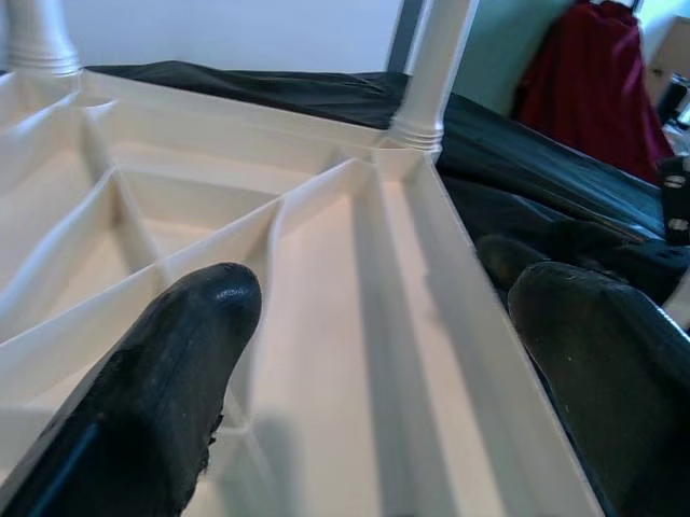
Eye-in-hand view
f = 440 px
Tell me how much more distant the point at (33,26) is than the point at (470,396). A rough figure will do. Use a full sentence.

Seen from the camera, the point at (33,26) lies further off than the point at (470,396) by about 0.11 meters.

Please report the distance between the lens and the point at (389,43). A rough figure will do. Use a full sentence.

Along the camera's viewing axis, the point at (389,43) is 0.86 meters out.

Who's closer to the camera, the point at (184,389) or the point at (44,255)? Use a full sentence.

Between the point at (184,389) and the point at (44,255), the lens is nearest to the point at (184,389).

